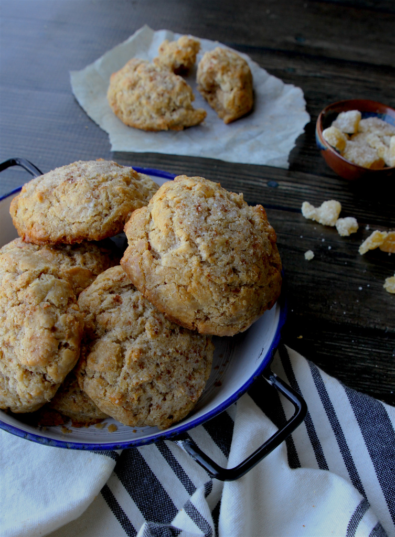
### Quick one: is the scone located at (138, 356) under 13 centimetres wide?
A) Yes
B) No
A

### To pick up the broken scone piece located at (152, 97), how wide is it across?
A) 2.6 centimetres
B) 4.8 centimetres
B

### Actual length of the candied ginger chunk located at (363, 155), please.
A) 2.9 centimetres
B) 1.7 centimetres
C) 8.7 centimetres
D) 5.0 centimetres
A

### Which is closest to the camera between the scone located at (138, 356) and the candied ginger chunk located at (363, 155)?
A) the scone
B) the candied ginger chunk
A

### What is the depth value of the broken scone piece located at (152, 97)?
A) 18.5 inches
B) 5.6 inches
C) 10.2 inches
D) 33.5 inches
A

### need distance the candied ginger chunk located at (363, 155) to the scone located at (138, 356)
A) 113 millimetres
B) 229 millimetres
B

